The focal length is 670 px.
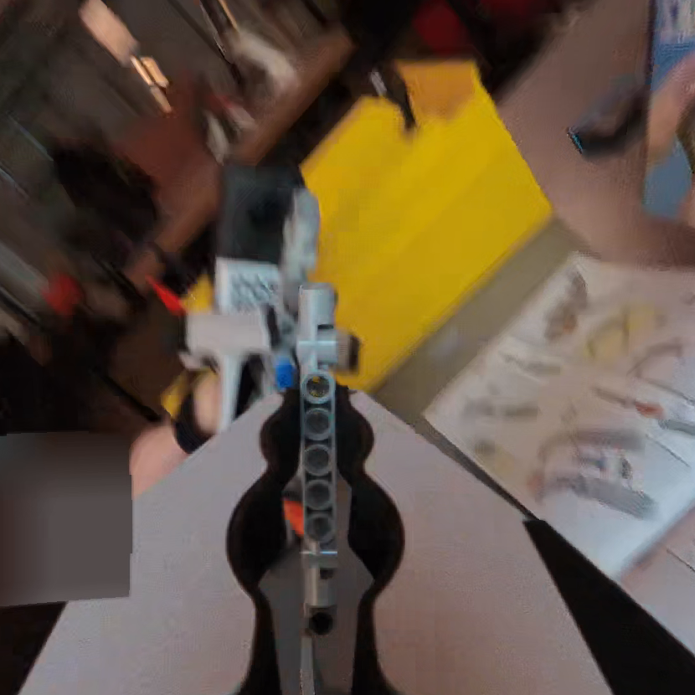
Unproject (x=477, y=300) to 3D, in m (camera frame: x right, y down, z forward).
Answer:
(0.084, -0.026, 0.452)

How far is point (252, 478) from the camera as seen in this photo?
10.1cm

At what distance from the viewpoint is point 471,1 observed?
3.582 metres

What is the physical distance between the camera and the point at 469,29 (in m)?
3.206

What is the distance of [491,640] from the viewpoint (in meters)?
0.073

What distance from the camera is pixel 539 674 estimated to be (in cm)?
6.9

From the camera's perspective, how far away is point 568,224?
43.4 cm

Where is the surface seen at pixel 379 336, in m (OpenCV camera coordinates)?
(0.022, -0.003, 0.465)

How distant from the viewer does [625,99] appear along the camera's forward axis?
1.540ft

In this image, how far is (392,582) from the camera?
0.081 metres

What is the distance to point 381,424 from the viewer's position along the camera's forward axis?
0.116 meters
